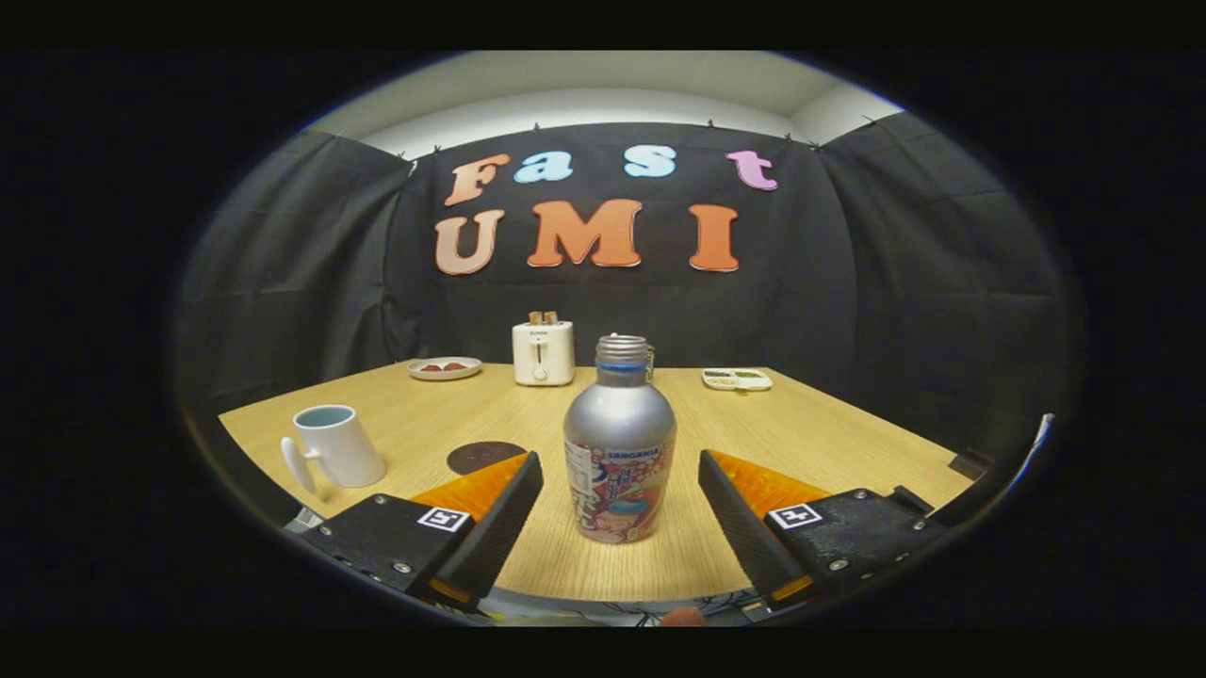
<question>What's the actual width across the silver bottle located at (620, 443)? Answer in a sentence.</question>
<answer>A grasp on the silver bottle located at (620, 443) requires a jaw opening of about 6.9 cm.</answer>
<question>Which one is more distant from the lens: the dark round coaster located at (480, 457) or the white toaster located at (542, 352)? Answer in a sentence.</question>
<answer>Between the white toaster located at (542, 352) and the dark round coaster located at (480, 457), the one that lies farther from the camera is the white toaster.</answer>
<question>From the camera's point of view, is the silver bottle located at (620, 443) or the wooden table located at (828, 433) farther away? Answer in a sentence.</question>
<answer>Of the wooden table located at (828, 433) and the silver bottle located at (620, 443), the one farther from the camera is the wooden table.</answer>
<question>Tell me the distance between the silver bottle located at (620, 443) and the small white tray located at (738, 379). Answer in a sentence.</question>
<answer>The distance separating the silver bottle located at (620, 443) and the small white tray located at (738, 379) is roughly 61.0 cm.</answer>
